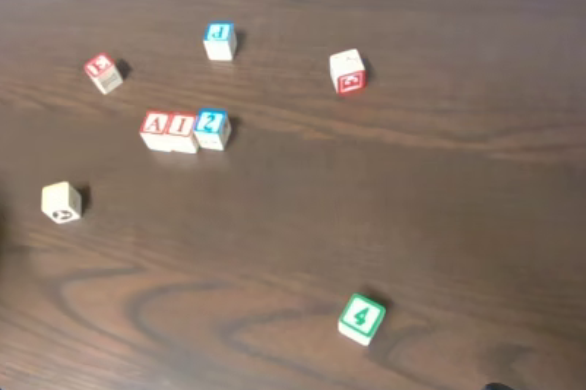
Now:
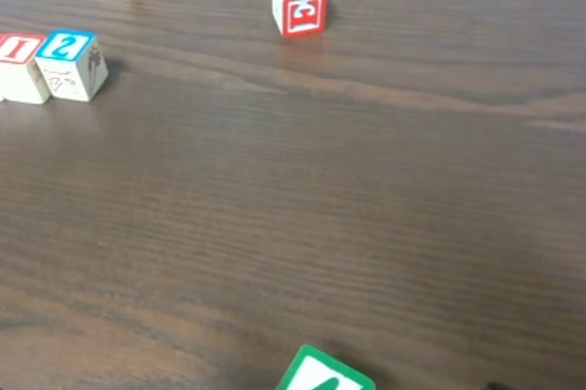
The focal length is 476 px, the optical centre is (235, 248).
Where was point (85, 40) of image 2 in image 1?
[220, 116]
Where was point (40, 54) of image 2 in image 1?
[196, 129]
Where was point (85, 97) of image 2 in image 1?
[221, 147]
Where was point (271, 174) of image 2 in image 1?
[334, 196]
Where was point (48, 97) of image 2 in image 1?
[199, 148]
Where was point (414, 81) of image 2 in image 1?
[420, 126]
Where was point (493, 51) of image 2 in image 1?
[472, 100]
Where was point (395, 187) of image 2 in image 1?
[404, 202]
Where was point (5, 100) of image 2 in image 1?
[172, 151]
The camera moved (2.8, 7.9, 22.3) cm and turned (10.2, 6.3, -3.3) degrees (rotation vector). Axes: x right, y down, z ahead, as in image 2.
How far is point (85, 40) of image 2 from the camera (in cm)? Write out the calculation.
Same point in image 1: (220, 116)
Lens distortion: small
Corrected for the turn = (220, 116) rotated by (-10.2, -6.3, 3.3) degrees = (174, 201)
Shift in y = 201 - 40 = 161 px
Pixels from centre = 201 - 248 = -47 px
Depth = (focal length × move down - pixels from centre × move ahead) / shift = (476 × 7.9 - (-47) × 22.3) / 161 = (3760.4 - (-1048.1)) / 161 = 4808.5 / 161 = 29.9 cm
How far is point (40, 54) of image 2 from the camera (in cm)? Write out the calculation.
Same point in image 1: (196, 129)
Lens distortion: small
Corrected for the turn = (196, 129) rotated by (-10.2, -6.3, 3.3) degrees = (149, 212)
Shift in y = 212 - 54 = 158 px
Pixels from centre = 212 - 248 = -36 px
Depth = (focal length × move down - pixels from centre × move ahead) / shift = (476 × 7.9 - (-36) × 22.3) / 158 = (3760.4 - (-802.8)) / 158 = 4563.2 / 158 = 28.9 cm
